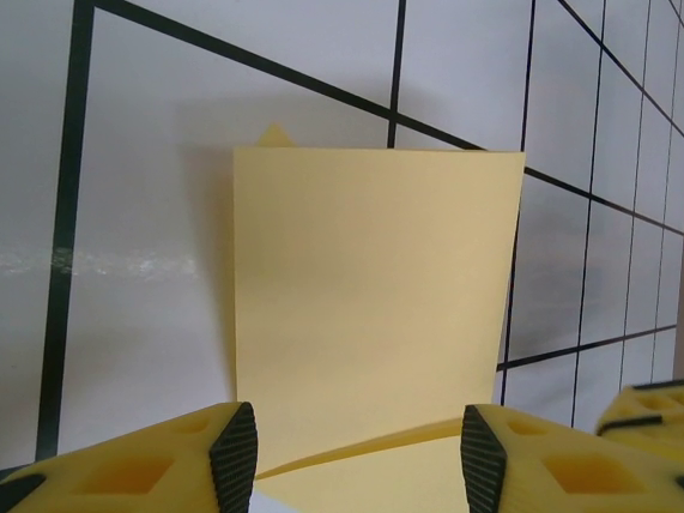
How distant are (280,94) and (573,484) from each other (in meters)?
0.12

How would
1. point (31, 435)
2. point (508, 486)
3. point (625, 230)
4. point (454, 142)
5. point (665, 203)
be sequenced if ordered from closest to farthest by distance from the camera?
point (508, 486) → point (31, 435) → point (454, 142) → point (625, 230) → point (665, 203)

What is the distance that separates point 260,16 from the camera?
128 mm

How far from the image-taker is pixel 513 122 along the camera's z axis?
0.23 metres

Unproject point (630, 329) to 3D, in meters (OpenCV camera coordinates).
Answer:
(0.240, 0.060, 0.385)

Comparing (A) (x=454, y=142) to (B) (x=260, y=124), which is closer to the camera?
(B) (x=260, y=124)

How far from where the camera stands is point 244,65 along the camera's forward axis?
12.6 centimetres

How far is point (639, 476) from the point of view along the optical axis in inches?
2.49

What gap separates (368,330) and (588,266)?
0.746 feet

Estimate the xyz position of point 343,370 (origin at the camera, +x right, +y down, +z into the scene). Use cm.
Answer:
(0.0, 3.5, 14.7)

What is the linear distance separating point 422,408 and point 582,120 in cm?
21.9

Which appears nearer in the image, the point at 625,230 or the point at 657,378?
the point at 625,230

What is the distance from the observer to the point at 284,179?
0.395ft

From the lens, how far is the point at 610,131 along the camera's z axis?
1.069 ft

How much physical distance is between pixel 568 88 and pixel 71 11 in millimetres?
260

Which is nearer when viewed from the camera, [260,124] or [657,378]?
[260,124]

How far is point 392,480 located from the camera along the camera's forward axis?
0.17 m

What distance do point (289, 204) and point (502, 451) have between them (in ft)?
0.25

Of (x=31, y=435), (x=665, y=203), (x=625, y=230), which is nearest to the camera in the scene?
(x=31, y=435)

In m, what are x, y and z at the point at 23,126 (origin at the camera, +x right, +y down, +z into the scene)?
(-0.063, -0.026, 0.094)

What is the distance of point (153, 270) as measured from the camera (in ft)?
0.37

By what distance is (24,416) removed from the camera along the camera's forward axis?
0.318 ft

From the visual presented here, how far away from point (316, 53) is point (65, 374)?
0.357 ft
